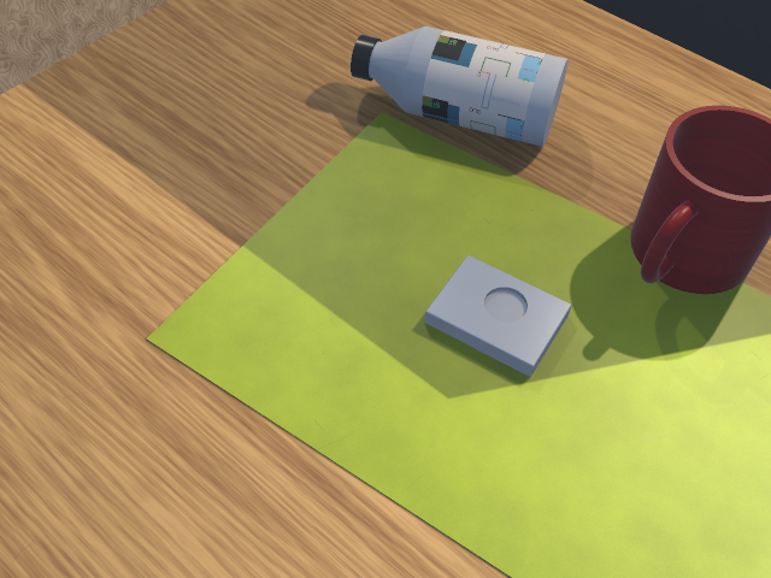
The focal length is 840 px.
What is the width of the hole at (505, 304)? 26 mm.
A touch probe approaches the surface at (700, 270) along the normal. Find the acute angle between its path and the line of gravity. 89°.
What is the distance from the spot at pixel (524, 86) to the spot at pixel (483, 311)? 160 mm.
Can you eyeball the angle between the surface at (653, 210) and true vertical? 0°.
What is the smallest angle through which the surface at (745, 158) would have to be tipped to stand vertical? 0°.
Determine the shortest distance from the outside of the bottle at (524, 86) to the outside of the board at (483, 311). 105 mm.
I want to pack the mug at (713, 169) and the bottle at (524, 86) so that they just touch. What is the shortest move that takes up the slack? 77 mm.
